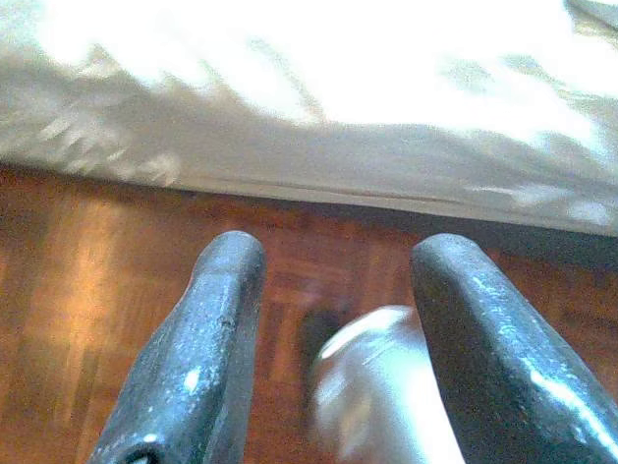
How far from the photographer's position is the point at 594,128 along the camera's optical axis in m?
0.245

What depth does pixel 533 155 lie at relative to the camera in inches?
9.98

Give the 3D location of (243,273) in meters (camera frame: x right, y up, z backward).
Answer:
(-0.013, -0.008, -0.076)

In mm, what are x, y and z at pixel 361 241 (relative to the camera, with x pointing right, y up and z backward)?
(86, -16, -652)

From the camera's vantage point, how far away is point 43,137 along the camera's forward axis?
1.106ft

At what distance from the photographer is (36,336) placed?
2.093ft

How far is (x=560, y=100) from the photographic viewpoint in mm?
241

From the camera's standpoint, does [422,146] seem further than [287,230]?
No

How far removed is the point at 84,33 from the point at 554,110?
295 mm

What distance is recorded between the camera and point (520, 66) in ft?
0.779

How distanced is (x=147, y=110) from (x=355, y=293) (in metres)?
0.462

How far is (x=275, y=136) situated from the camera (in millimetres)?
281

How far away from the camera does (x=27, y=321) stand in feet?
2.088

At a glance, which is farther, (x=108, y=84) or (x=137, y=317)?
(x=137, y=317)

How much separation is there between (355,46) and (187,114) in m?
0.121

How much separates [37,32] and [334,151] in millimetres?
203

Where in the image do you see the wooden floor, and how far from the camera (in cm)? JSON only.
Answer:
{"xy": [82, 292], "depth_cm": 63.9}
